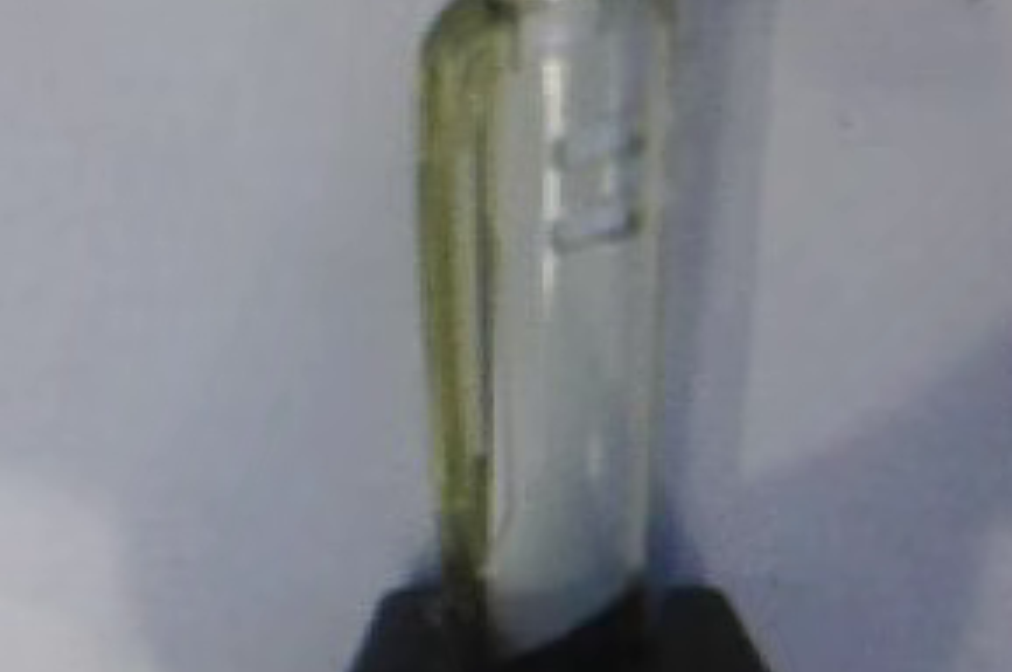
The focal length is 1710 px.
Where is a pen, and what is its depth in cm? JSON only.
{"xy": [548, 57], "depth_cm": 10.3}
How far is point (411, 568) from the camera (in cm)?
12.3
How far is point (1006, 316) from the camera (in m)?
0.117
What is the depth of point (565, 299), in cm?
10.7
